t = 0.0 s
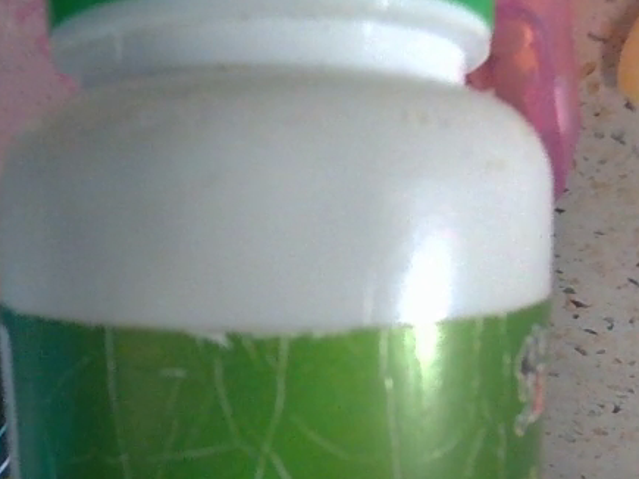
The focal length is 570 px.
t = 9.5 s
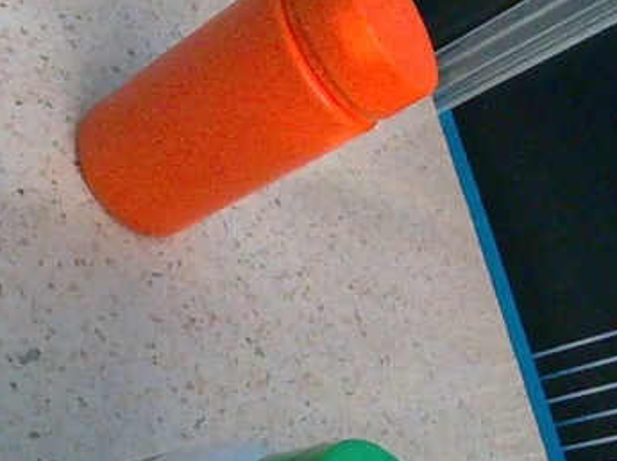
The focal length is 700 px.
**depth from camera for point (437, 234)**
~469 mm

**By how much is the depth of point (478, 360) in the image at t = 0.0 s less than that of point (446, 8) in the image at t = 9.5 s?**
519 mm

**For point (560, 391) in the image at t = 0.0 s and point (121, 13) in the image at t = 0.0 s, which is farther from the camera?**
Point (560, 391) in the image at t = 0.0 s

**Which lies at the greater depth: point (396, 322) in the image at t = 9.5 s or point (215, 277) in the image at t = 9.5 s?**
Point (396, 322) in the image at t = 9.5 s

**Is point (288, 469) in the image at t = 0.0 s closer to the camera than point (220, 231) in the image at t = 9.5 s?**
Yep

